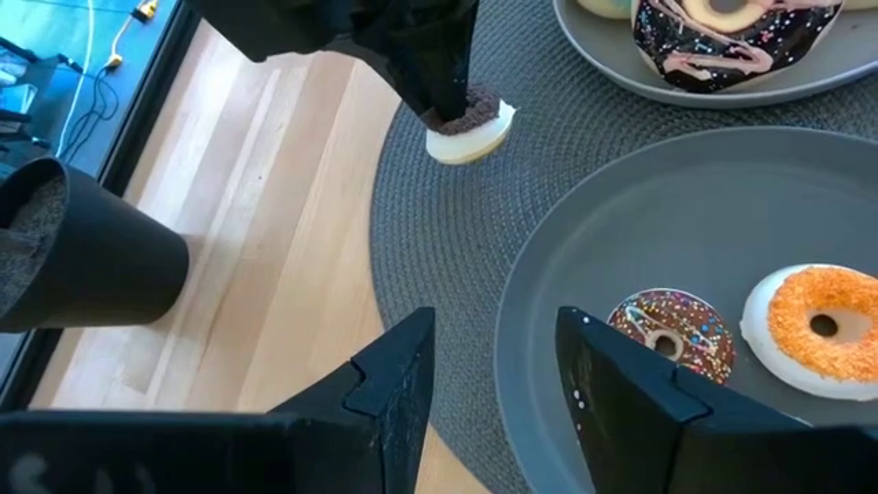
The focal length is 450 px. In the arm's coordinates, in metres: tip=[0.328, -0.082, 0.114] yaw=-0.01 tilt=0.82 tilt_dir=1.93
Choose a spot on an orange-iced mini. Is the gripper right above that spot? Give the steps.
Orange-iced mini: pixel (821, 327)
Spot straight below the gripper: (553, 382)
Gap right in the picture ≈ 0.104 m
Gap up in the picture ≈ 0.014 m
Picture right, in the arm's axes = (cos(yaw), sin(yaw)) = (cos(-0.01), sin(-0.01)) = (1.000, -0.010)
Picture up, in the arm's axes = (-sin(yaw), cos(yaw)) = (0.010, 1.000)
Move = gap right × picture right + gap up × picture up = 0.104 × (1.000, -0.010) + 0.014 × (0.010, 1.000) = (0.104, 0.013) m
Goal = tip + move = (0.328, -0.082) + (0.104, 0.013) = (0.432, -0.069) m
Distance to move = √(0.104² + 0.013²) = 0.105 m
Lined up (within 0.02 m)? 0.105 ≥ 0.02, so no
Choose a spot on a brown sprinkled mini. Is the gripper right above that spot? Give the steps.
Brown sprinkled mini: pixel (674, 330)
Spot straight below the gripper: (553, 382)
Gap right in the picture ≈ 0.053 m
Gap up in the picture ≈ 0.017 m
Picture right, in the arm's axes = (cos(yaw), sin(yaw)) = (cos(-0.01), sin(-0.01)) = (1.000, -0.010)
Picture up, in the arm's axes = (-sin(yaw), cos(yaw)) = (0.010, 1.000)
Move = gap right × picture right + gap up × picture up = 0.053 × (1.000, -0.010) + 0.017 × (0.010, 1.000) = (0.053, 0.016) m
Goal = tip + move = (0.328, -0.082) + (0.053, 0.016) = (0.381, -0.066) m
Distance to move = √(0.053² + 0.016²) = 0.055 m
Lined up (within 0.02 m)? 0.055 ≥ 0.02, so no
